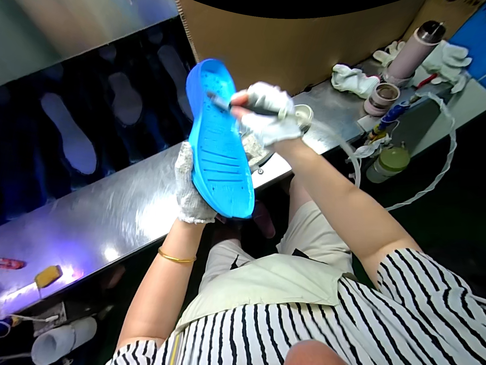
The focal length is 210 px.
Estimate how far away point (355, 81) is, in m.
0.612
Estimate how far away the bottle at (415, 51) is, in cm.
56.1
